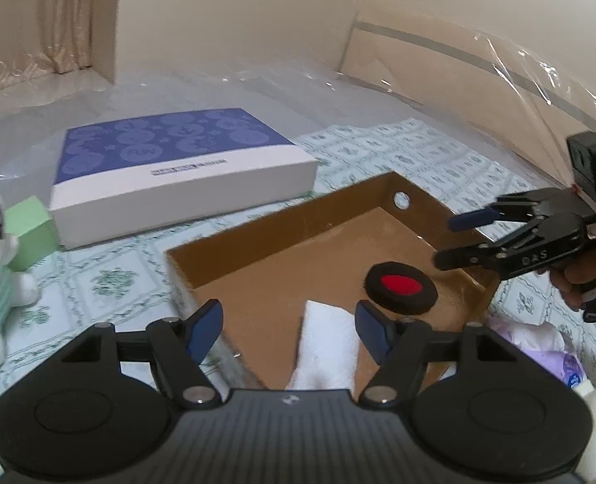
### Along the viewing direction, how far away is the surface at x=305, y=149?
The camera is 601 mm from the surface at x=305, y=149.

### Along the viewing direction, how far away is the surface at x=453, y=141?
The camera is 925 mm from the surface at x=453, y=141.

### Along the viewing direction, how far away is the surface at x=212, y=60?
The camera is 1056 mm from the surface at x=212, y=60.

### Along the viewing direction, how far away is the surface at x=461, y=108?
The camera is 1182 mm from the surface at x=461, y=108.

